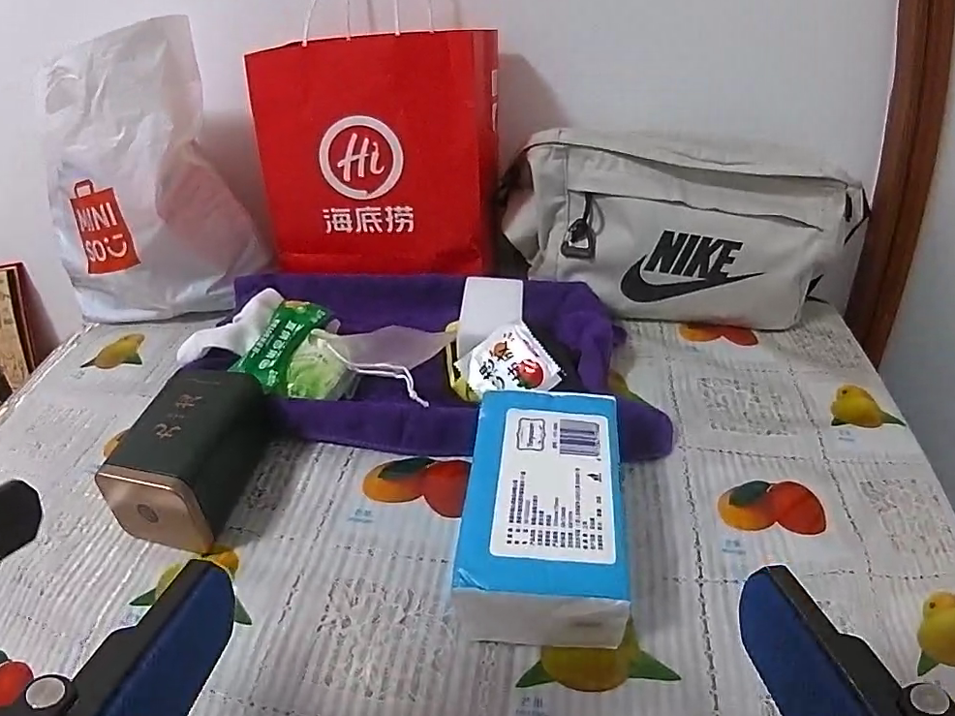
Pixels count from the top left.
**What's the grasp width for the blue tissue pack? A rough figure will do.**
86 mm

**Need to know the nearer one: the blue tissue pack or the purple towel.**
The blue tissue pack

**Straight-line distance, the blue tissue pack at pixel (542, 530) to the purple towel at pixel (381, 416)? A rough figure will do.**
166 mm

